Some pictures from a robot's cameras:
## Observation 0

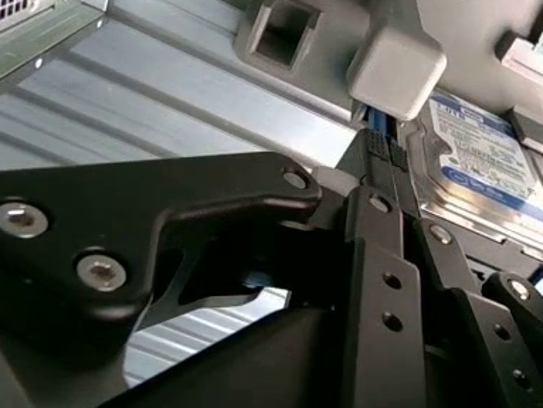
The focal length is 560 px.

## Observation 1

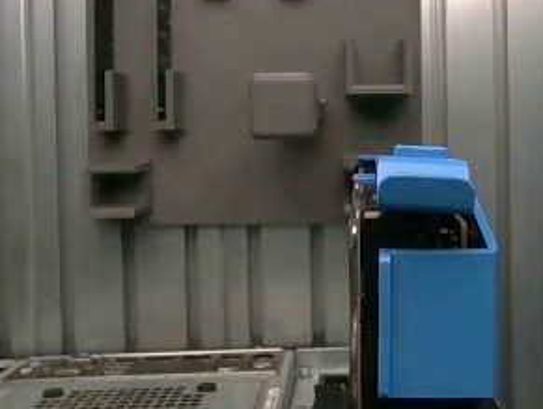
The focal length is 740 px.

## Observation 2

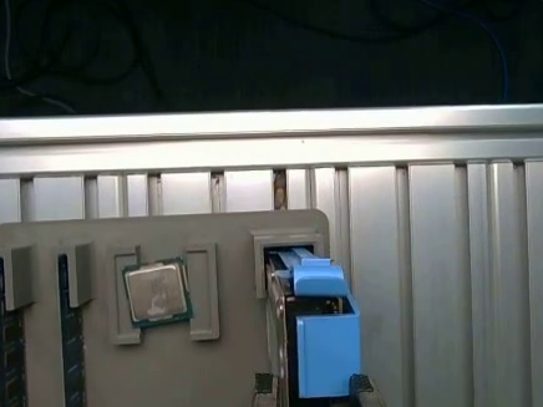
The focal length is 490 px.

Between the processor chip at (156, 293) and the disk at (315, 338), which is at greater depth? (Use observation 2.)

processor chip

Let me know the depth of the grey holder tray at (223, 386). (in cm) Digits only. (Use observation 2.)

30.9

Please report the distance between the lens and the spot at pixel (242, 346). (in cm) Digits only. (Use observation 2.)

30.9

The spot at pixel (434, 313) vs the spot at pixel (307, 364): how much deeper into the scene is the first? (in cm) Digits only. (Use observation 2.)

16.3

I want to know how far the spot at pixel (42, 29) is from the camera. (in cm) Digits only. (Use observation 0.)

29.3

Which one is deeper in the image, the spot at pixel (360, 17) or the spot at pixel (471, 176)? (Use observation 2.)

spot at pixel (360, 17)

